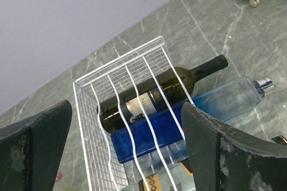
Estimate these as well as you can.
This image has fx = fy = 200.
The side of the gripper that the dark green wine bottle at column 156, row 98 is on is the right.
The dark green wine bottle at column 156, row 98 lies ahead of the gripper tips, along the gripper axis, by 15 cm.
